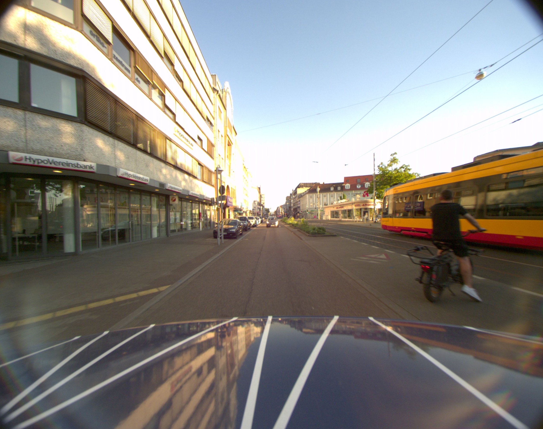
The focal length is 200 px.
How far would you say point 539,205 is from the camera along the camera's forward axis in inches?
270

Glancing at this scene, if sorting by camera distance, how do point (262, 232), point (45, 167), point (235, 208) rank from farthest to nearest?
point (235, 208), point (262, 232), point (45, 167)

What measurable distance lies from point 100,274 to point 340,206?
4478 centimetres

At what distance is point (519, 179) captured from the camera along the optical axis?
6.27m

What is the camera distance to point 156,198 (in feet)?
45.0

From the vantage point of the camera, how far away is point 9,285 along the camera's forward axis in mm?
4789

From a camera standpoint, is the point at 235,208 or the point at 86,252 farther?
the point at 235,208

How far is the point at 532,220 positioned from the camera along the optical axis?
5905 mm

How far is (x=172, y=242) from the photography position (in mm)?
12095

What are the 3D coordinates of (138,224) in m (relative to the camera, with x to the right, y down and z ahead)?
(-7.63, 0.60, 11.18)

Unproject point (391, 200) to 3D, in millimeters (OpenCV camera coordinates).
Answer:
(8426, -997, 13772)

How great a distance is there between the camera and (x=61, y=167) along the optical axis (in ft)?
20.4

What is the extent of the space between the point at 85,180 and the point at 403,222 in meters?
15.7

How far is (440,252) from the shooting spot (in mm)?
3269

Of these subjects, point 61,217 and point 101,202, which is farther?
point 101,202

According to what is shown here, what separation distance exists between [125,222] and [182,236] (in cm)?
596

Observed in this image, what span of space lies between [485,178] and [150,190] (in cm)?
1487

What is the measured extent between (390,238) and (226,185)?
76.6 ft

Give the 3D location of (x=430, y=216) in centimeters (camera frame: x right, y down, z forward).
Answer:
(280, 4, 347)

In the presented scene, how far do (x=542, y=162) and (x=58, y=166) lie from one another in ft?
48.0

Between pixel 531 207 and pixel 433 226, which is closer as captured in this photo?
pixel 433 226

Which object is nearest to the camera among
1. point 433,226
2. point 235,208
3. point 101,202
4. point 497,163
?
point 433,226

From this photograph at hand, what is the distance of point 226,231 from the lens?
13.4 metres
